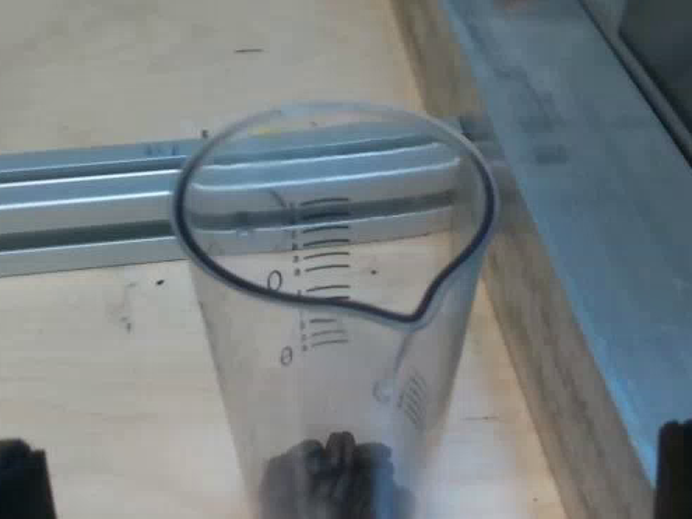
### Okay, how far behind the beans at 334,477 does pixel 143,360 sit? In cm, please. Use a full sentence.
Compared with the beans at 334,477, pixel 143,360 is farther from the lens by 10.0 centimetres.

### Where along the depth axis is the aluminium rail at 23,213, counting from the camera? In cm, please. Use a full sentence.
Along the camera's viewing axis, the aluminium rail at 23,213 is 26.5 centimetres out.

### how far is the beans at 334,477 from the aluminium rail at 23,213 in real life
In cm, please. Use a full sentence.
The real-world distance between the aluminium rail at 23,213 and the beans at 334,477 is approximately 15.8 centimetres.

